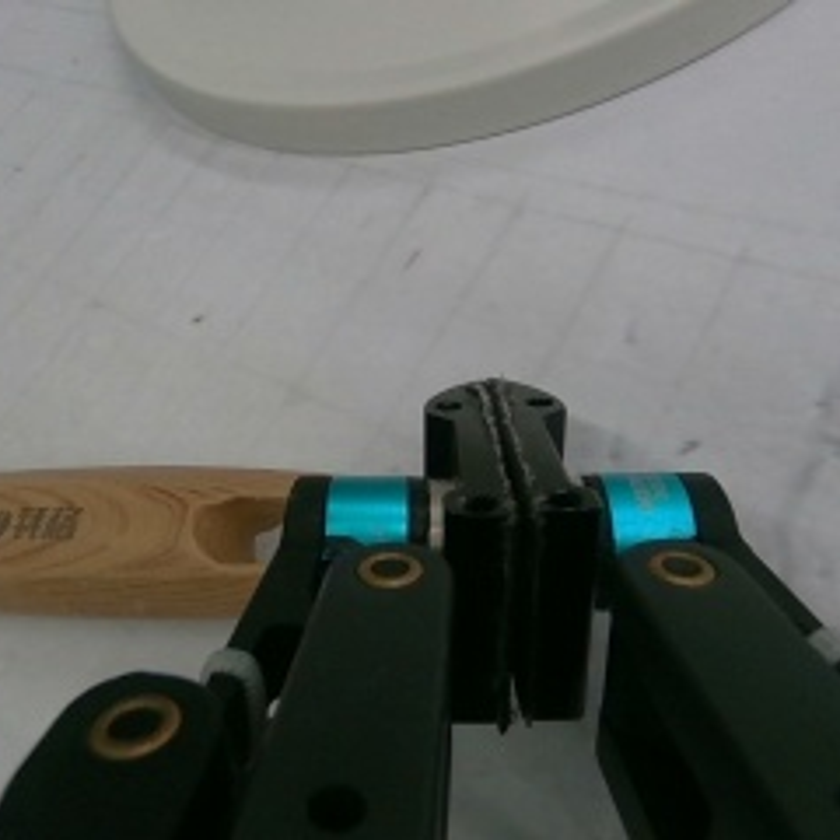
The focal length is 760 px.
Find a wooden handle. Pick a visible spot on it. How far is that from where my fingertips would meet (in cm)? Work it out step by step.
Where the fingertips would meet: pixel (468, 463), depth ≈ 11.2 cm
Wooden handle: pixel (124, 540), depth ≈ 11.0 cm
Ahead = object depth − fingertip depth = 11.0 − 11.2 = -0.2 cm
Right of the fingertips ≈ -5.0 cm
Down from the fingertips ≈ 1.1 cm
Total distance = √(ahead² + right² + down²) = √((-0.2)² + (-5.0)² + 1.1²) = 5.1 cm
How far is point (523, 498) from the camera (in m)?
0.075
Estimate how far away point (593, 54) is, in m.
0.132
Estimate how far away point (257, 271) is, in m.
0.148
